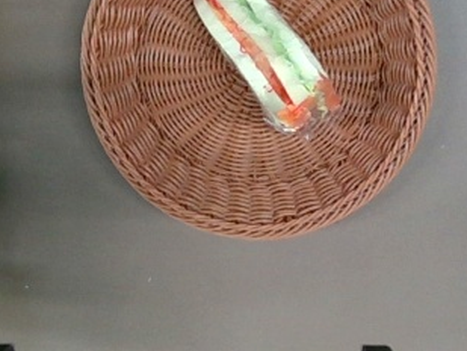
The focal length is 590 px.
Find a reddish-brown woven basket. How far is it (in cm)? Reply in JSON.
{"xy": [177, 120], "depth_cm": 54.3}
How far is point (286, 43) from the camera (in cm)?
43.1
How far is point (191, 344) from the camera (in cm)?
62.8
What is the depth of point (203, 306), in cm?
61.3
